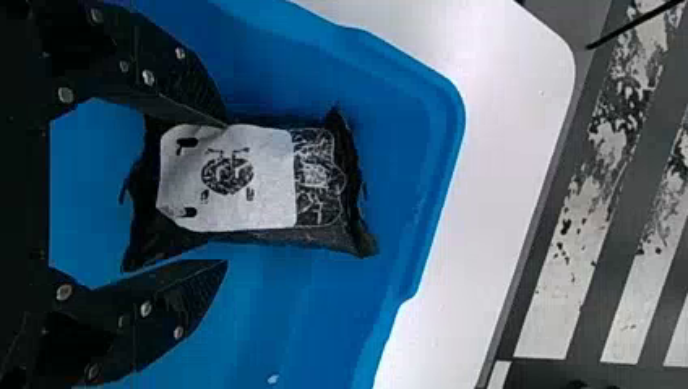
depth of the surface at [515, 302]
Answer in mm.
1521
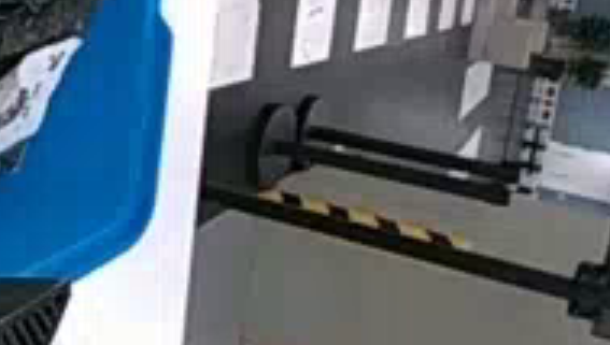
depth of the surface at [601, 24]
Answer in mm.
12069
